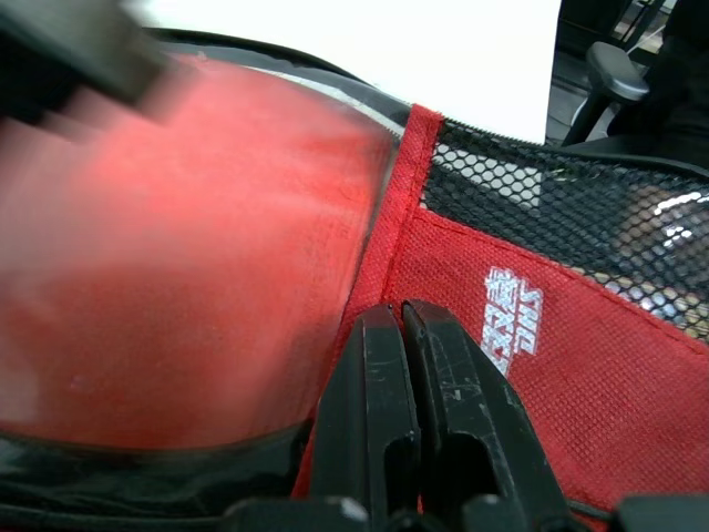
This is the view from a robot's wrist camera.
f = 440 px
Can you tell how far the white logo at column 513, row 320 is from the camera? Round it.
11 cm

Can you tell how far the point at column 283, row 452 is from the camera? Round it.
9 cm

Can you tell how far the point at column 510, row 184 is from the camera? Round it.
14 cm

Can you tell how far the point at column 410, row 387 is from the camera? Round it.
7 cm

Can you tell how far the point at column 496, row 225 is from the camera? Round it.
13 cm

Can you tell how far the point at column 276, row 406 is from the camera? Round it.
9 cm

